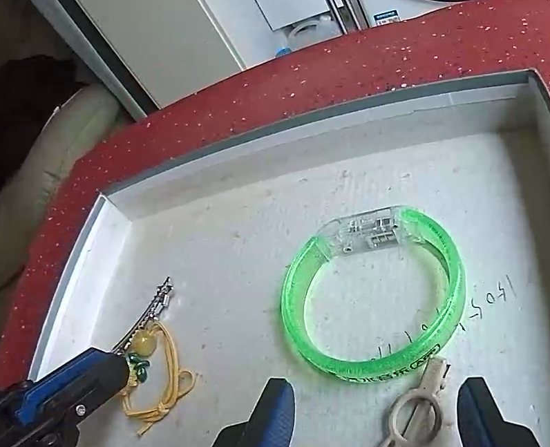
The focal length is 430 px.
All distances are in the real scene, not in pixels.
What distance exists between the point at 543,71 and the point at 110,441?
1.083ft

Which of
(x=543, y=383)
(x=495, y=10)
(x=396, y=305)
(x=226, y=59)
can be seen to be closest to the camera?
(x=543, y=383)

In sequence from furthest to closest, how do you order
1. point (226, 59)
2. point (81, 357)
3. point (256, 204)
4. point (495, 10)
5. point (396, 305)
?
1. point (226, 59)
2. point (495, 10)
3. point (256, 204)
4. point (81, 357)
5. point (396, 305)

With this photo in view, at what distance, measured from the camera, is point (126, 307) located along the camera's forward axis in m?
0.258

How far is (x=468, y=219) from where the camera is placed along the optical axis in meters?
0.170

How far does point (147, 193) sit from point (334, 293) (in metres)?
0.167

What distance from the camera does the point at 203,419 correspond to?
0.177m

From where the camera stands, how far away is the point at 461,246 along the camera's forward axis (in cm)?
16.3

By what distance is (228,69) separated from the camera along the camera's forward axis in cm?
95.7

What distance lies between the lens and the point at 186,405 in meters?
0.186

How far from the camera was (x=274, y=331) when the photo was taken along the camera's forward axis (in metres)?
0.185

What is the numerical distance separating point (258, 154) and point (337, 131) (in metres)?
0.049

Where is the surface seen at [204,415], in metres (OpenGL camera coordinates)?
(-0.035, -0.084, -0.178)

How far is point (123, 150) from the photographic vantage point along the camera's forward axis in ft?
1.436

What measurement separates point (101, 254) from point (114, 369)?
121 mm

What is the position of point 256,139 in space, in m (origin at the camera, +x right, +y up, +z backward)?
(-0.011, 0.047, -0.239)

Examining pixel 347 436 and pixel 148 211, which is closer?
pixel 347 436

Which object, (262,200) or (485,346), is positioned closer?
(485,346)

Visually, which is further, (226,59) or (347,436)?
(226,59)

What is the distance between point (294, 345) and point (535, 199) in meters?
0.121

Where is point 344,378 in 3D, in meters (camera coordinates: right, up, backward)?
(0.025, -0.058, -0.151)

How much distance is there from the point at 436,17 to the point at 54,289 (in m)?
0.398

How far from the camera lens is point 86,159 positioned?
1.614 ft
